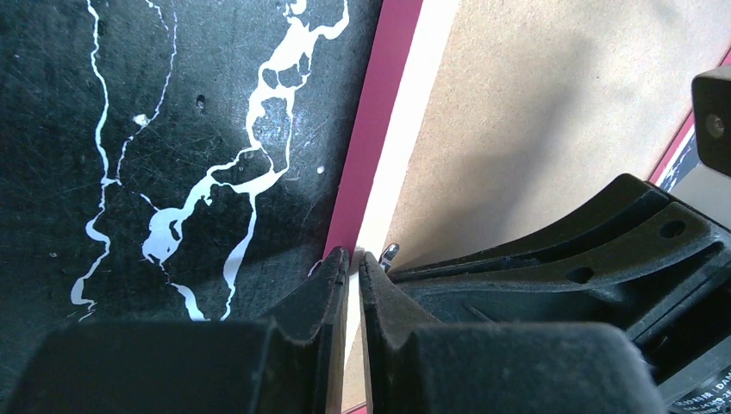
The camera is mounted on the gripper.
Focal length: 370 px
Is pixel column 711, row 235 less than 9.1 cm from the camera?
No
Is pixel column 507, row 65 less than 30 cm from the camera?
Yes
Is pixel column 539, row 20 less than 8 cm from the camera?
No
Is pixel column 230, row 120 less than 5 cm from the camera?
No
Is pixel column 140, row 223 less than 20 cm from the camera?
Yes
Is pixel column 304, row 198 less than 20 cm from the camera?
Yes
